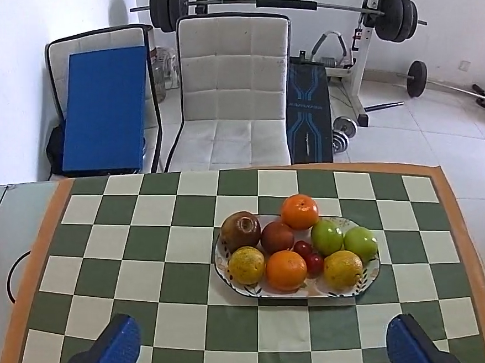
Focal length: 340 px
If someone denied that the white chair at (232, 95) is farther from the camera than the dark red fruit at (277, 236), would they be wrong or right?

Wrong.

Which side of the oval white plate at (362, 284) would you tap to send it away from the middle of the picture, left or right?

Left.

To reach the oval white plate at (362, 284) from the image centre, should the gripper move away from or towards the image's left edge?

Away from.

